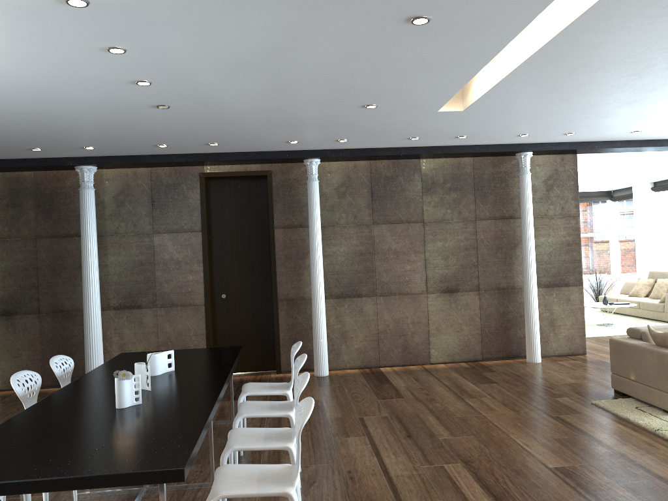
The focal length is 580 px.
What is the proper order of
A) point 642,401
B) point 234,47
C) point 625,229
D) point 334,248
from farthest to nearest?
point 625,229
point 334,248
point 642,401
point 234,47

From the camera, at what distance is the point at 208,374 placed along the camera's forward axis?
14.7 ft

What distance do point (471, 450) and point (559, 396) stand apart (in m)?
2.00

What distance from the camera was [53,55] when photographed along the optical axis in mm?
3773

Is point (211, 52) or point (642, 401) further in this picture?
point (642, 401)

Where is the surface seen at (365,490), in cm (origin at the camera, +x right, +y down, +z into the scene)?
(21, 163, 393)

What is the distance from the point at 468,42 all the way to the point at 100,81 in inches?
107

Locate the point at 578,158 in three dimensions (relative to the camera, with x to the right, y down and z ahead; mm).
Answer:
(4021, -1505, 9497)

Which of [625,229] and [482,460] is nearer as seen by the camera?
[482,460]

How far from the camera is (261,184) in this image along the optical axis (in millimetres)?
8190

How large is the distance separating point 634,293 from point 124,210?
416 inches

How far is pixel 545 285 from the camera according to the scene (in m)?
8.28

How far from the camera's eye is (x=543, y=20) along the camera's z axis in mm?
3997

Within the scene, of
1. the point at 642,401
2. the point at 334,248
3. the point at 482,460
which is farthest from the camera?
the point at 334,248

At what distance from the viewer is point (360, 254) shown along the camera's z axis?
8.06m

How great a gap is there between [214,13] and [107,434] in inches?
92.8

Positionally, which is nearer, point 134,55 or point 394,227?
point 134,55

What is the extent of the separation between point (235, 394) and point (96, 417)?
3629 millimetres

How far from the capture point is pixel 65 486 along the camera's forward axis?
2.43 m

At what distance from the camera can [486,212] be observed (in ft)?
27.0

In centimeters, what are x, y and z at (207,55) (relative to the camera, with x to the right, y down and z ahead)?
(-85, -132, 390)

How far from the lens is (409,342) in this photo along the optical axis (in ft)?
26.6

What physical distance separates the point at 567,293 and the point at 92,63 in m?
6.90
